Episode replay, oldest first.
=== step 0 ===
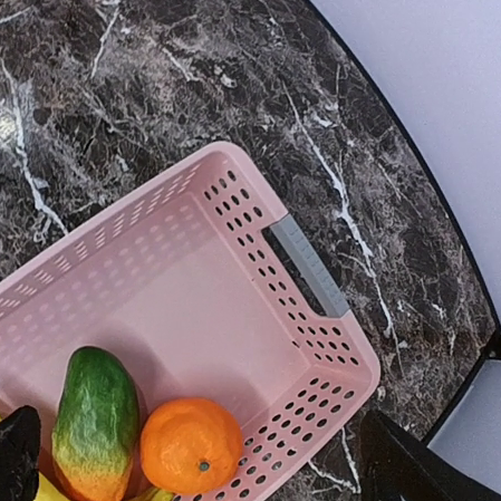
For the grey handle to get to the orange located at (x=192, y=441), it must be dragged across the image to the left.
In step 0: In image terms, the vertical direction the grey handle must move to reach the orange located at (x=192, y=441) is down.
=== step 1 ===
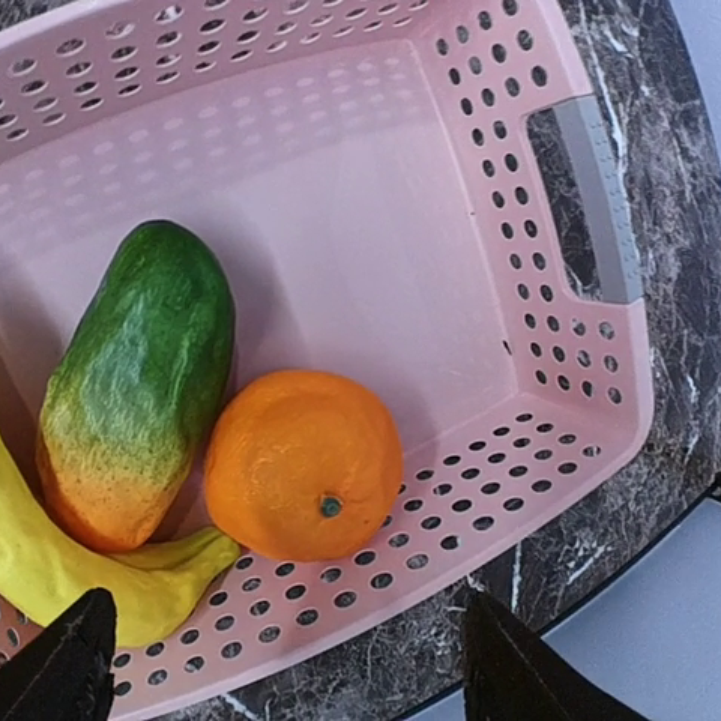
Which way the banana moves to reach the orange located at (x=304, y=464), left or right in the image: right.
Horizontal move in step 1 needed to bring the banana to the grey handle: right.
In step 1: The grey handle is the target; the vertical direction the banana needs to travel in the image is up.
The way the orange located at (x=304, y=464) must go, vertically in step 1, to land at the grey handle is up.
